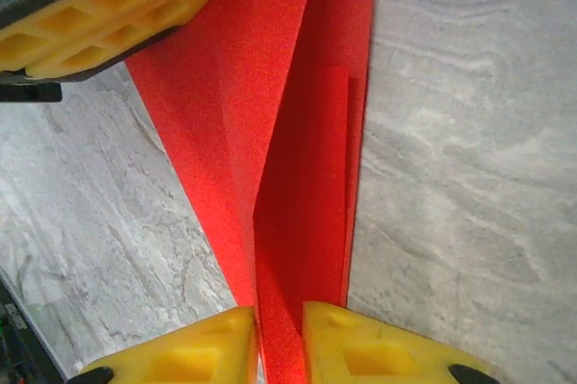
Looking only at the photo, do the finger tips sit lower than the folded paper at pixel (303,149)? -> Yes.
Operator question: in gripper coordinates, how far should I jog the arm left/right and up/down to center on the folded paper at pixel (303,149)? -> The gripper should go 0.2 inches right and 1.5 inches up.
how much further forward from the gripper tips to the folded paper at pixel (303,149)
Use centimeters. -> 1 centimeter.
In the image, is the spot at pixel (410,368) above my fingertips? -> No.
